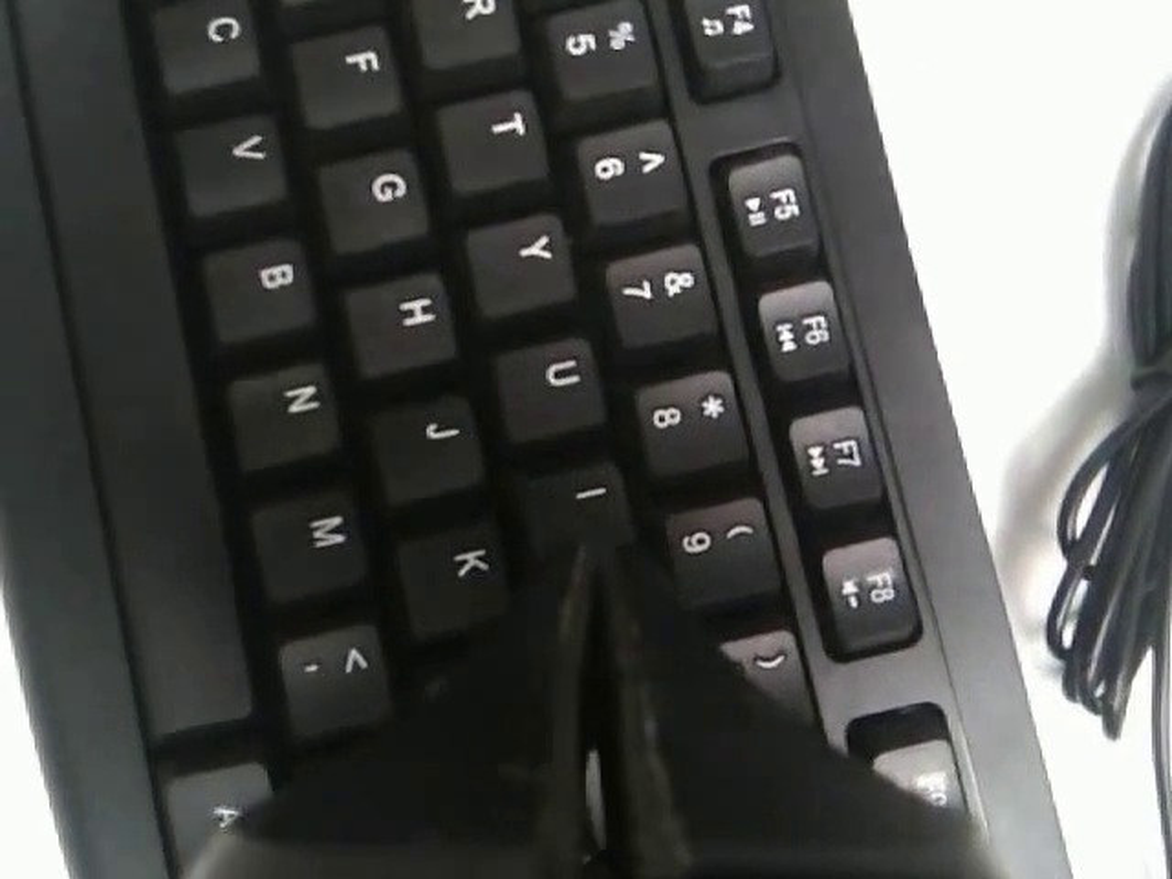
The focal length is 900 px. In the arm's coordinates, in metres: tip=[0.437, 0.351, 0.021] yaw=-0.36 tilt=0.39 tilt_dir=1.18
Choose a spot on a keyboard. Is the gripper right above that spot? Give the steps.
Keyboard: pixel (449, 292)
Where the gripper would land: (593, 642)
Gap right in the image ≈ -0.022 m
Gap up in the image ≈ 0.050 m
Image right, in the arm's axes = (cos(yaw), sin(yaw)) = (cos(-0.36), sin(-0.36)) = (0.936, -0.352)
Image up, in the arm's axes = (-sin(yaw), cos(yaw)) = (0.352, 0.936)
Move = gap right * image right + gap up * image up = -0.022 * (0.936, -0.352) + 0.050 * (0.352, 0.936) = (-0.003, 0.055) m
New position = tip + move = (0.437, 0.351) + (-0.003, 0.055) = (0.434, 0.406) m
Length of the move = sqrt((-0.003)^2 + 0.055^2) = 0.055 m
Lined up (within 0.02 m)? 0.055 >= 0.02, so no
